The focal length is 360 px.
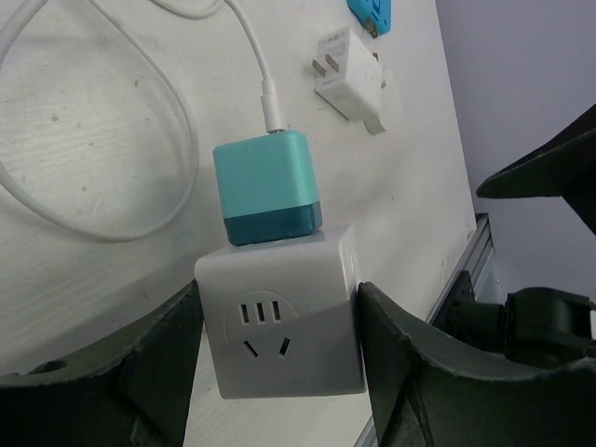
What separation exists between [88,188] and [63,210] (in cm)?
1.4

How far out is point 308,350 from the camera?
132 mm

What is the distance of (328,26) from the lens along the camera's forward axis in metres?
0.320

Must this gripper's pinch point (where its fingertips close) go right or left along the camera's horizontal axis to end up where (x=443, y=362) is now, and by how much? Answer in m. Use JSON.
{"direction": "right", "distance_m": 0.035}

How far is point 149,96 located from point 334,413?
10.25 inches

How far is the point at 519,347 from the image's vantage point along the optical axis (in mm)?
406

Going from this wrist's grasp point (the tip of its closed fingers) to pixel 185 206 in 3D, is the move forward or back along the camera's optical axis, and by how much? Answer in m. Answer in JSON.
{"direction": "forward", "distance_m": 0.049}

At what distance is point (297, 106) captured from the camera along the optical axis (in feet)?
0.912

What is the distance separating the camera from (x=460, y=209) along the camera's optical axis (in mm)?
591

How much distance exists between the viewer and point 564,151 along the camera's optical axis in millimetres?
191

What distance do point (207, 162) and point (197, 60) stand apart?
0.194 ft

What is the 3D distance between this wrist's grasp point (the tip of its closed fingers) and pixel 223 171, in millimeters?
54

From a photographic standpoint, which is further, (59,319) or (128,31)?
(128,31)

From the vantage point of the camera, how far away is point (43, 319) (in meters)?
0.142

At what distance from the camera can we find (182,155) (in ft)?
0.647

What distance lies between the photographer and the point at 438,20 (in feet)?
1.859

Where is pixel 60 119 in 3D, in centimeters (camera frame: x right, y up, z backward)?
(-10.3, 4.5, -15.2)

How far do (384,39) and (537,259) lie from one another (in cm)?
52.9

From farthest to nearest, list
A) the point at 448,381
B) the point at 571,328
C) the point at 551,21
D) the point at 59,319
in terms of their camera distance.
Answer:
the point at 551,21 → the point at 571,328 → the point at 59,319 → the point at 448,381

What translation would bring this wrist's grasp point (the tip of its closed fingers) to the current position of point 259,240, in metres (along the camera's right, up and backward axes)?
(-0.011, 0.018, -0.005)

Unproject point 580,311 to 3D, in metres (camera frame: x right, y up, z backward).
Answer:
(0.301, -0.093, -0.391)

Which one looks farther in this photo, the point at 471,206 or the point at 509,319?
the point at 471,206

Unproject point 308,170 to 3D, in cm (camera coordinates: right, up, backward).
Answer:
(0.2, 2.4, -15.6)

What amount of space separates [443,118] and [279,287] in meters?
0.511

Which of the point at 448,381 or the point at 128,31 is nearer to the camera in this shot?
the point at 448,381

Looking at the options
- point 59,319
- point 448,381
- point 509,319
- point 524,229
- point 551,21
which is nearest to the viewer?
point 448,381

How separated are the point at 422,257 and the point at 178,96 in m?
0.349
